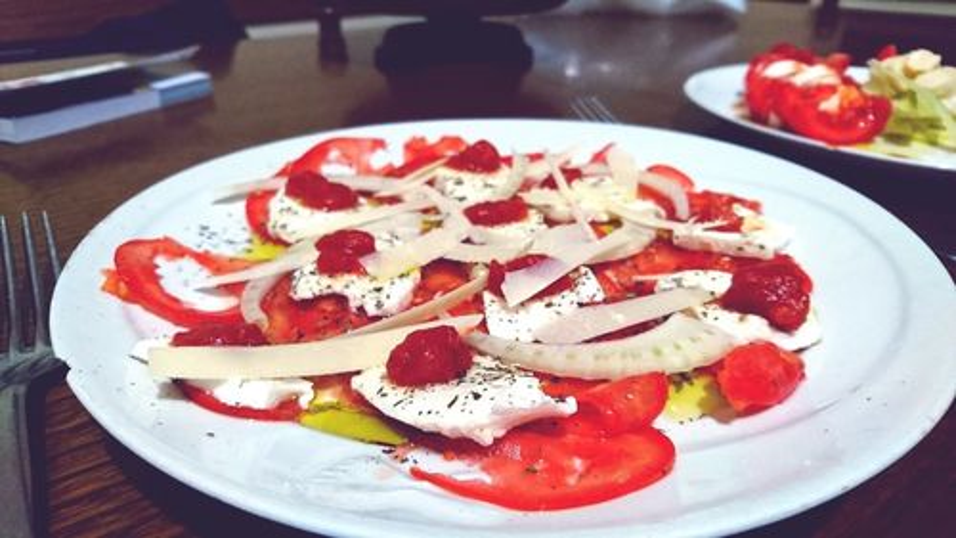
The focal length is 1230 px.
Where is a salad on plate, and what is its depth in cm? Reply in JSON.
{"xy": [480, 309], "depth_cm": 38.1}
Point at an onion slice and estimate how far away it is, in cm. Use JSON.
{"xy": [289, 357], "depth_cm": 33.1}
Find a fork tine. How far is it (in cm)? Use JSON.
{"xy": [35, 284], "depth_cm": 37.2}
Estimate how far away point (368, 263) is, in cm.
38.9
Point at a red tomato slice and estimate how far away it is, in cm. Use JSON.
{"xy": [561, 468], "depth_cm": 29.7}
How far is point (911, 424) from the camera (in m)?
0.291
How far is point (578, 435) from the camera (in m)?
0.312
